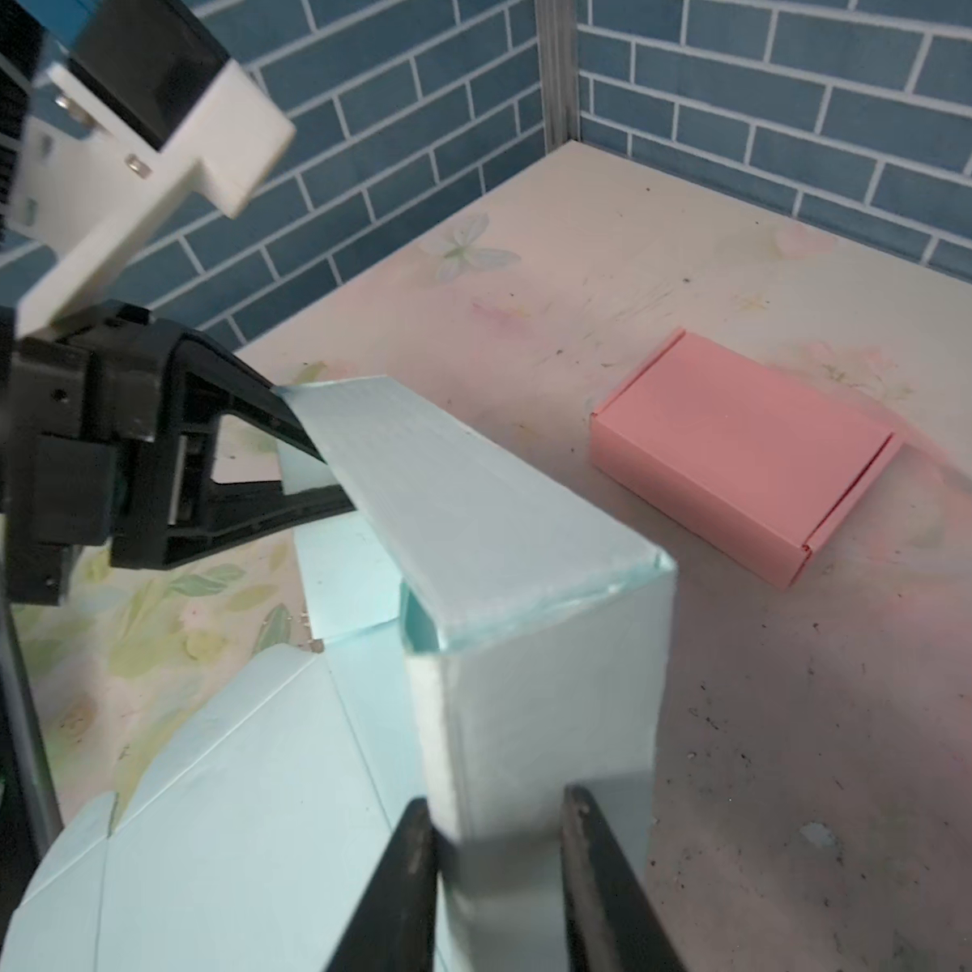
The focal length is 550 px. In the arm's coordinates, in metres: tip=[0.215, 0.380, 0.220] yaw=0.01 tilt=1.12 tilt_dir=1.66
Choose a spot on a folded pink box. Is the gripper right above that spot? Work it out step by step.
Folded pink box: pixel (744, 454)
Going straight down, the gripper lands at: (486, 822)
Gap right in the picture ≈ 0.131 m
Gap up in the picture ≈ 0.205 m
Picture right, in the arm's axes = (cos(yaw), sin(yaw)) = (cos(0.01), sin(0.01)) = (1.000, 0.010)
Picture up, in the arm's axes = (-sin(yaw), cos(yaw)) = (-0.010, 1.000)
Move = gap right × picture right + gap up × picture up = 0.131 × (1.000, 0.010) + 0.205 × (-0.010, 1.000) = (0.129, 0.206) m
Target = tip + move = (0.215, 0.380) + (0.129, 0.206) = (0.344, 0.586) m
Length of the move = √(0.129² + 0.206²) = 0.243 m
Lined up (within 0.02 m)? 0.243 ≥ 0.02, so no
